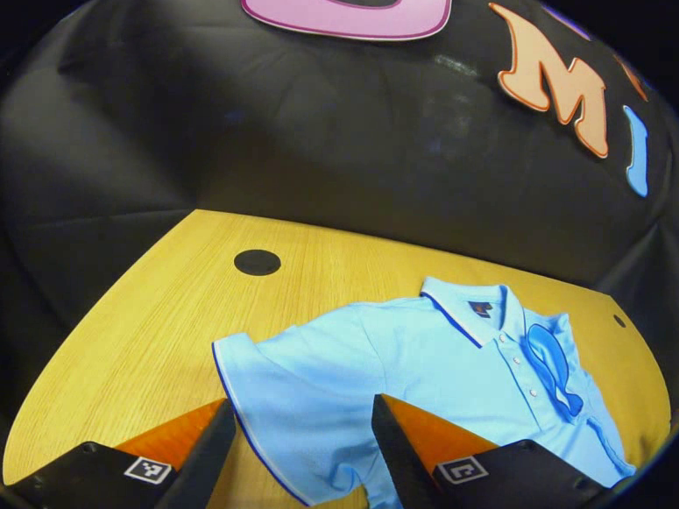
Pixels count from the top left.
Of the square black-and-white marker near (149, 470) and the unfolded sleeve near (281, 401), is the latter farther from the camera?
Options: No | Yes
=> Yes
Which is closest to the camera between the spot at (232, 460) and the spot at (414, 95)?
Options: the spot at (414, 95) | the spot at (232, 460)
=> the spot at (232, 460)
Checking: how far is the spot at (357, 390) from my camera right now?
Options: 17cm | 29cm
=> 17cm
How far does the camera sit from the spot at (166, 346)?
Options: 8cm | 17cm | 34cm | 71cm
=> 17cm
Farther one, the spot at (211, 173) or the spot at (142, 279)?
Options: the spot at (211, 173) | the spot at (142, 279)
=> the spot at (211, 173)
